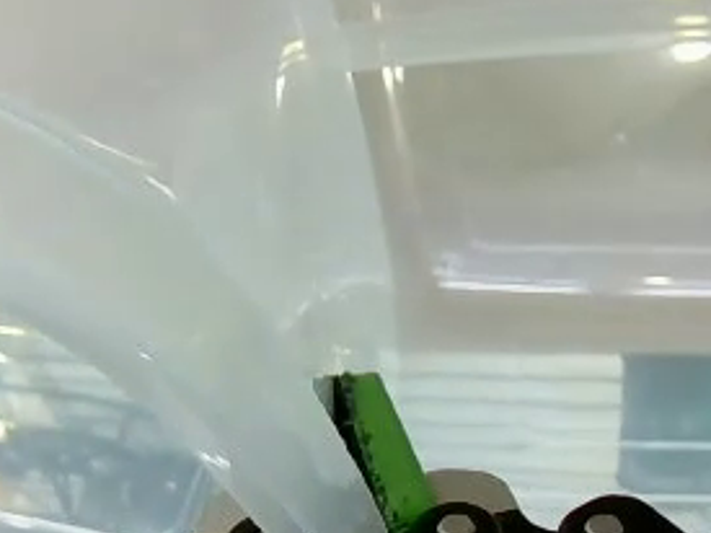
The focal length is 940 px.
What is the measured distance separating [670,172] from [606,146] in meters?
0.026

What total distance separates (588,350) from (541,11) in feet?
0.531

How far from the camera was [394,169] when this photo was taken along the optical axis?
1.140 feet

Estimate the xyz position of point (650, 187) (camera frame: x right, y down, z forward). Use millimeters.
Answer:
(107, -28, 330)

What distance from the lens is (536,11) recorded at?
287 mm

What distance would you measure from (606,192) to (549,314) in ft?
0.225

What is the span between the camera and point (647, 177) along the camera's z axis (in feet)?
1.073

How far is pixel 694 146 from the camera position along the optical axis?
0.312m

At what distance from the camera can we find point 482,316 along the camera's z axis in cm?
39.4

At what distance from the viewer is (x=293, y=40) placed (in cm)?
29.7

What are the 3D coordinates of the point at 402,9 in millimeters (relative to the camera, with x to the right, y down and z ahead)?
(15, -82, 293)

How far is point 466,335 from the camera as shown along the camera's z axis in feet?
1.317

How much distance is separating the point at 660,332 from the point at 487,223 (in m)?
0.088

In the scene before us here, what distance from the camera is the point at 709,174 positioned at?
32.0cm

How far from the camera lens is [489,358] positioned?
0.407 metres

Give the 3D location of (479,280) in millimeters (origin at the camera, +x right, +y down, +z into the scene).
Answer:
(51, 6, 382)
